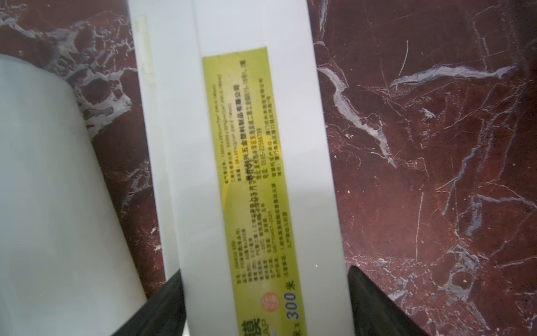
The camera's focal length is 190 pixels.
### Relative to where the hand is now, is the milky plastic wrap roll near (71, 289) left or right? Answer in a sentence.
To bring the tool in line with the milky plastic wrap roll near (71, 289), nudge it left.

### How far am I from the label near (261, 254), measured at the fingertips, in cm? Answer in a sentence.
The separation between the fingertips and the label near (261, 254) measures 1.8 centimeters.

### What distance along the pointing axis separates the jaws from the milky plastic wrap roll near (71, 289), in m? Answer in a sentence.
To be level with the milky plastic wrap roll near (71, 289), the gripper must still advance 0.007 meters.

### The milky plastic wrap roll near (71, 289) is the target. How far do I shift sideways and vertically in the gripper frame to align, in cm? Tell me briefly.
It's 11.7 centimeters left and 2.3 centimeters down.

